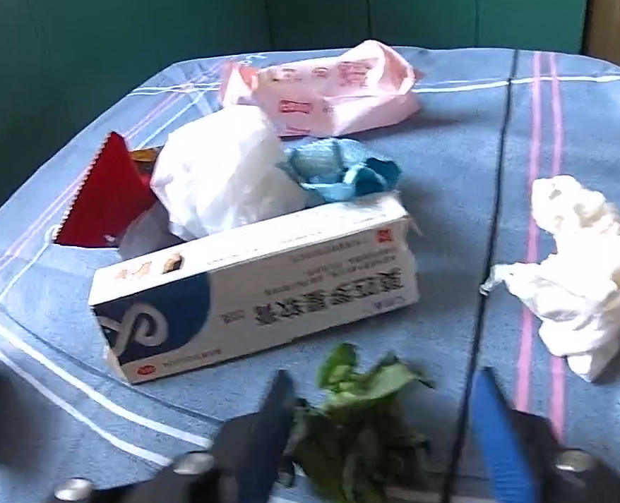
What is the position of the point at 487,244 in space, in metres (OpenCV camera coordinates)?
(0.086, -0.004, 0.200)

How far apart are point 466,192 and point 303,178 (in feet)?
0.296

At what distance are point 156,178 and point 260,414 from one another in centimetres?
14.7

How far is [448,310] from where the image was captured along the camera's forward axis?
0.585 ft

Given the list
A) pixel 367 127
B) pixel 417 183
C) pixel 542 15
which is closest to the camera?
pixel 417 183

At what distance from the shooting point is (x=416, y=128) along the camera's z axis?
27.8cm

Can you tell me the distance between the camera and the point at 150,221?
22.7 centimetres

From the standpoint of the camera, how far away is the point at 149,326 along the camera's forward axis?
0.170 m

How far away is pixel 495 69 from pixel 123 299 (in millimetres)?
338

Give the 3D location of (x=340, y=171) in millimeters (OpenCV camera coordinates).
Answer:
(15, -41, 222)

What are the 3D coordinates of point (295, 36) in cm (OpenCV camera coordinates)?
(-9.1, -90.7, 168.6)

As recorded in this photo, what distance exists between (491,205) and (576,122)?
100 millimetres

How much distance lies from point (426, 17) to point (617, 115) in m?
1.507

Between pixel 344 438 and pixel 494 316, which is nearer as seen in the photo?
pixel 344 438

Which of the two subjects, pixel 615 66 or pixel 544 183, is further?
pixel 615 66

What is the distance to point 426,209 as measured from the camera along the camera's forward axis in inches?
8.88

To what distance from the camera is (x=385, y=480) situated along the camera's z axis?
130 millimetres

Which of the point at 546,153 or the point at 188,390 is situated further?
the point at 546,153

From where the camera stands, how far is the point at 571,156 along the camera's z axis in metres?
0.226

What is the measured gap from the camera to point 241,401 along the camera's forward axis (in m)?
0.165

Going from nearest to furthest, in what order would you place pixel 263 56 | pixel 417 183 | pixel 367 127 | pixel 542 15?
pixel 417 183
pixel 367 127
pixel 263 56
pixel 542 15

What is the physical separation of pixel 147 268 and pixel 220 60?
0.398 metres

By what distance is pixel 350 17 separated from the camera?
1561 mm
